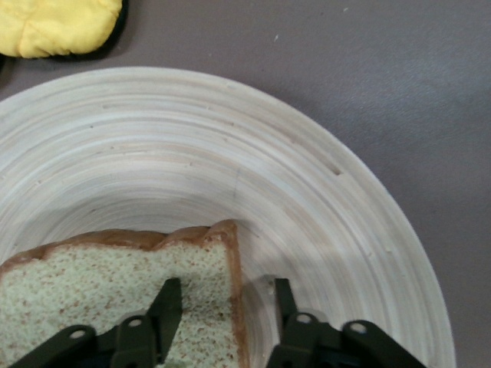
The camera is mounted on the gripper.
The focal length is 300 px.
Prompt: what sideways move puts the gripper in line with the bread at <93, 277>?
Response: 6.9cm left

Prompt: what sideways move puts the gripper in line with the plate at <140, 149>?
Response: 4.5cm left

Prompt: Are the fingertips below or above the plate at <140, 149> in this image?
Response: below

